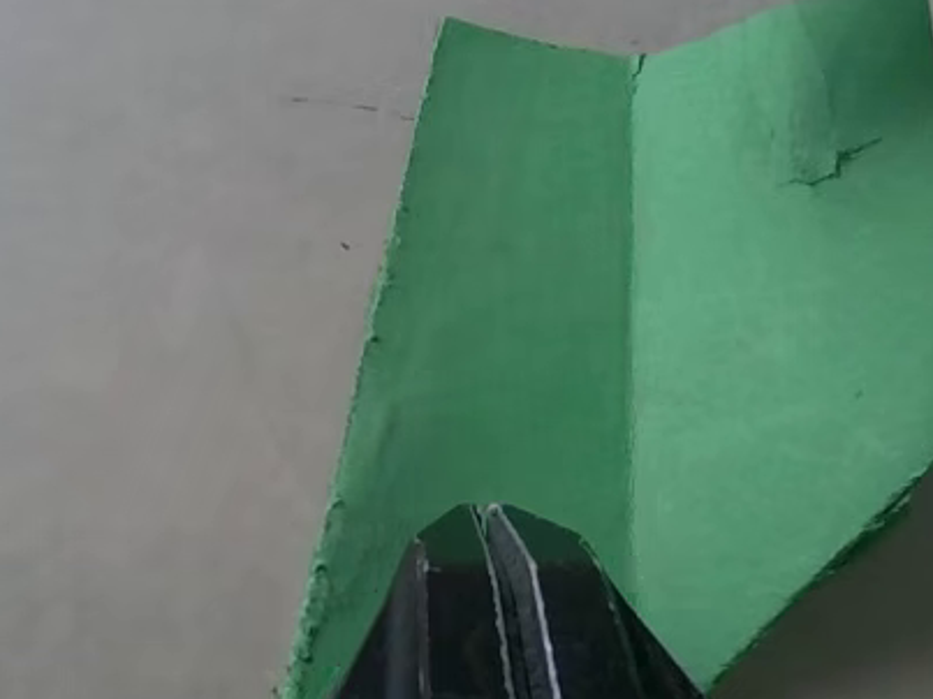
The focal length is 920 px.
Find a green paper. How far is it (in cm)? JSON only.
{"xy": [674, 320], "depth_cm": 12.2}
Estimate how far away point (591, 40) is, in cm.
15.8
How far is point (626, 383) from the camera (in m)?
0.120
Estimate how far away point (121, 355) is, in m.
0.112
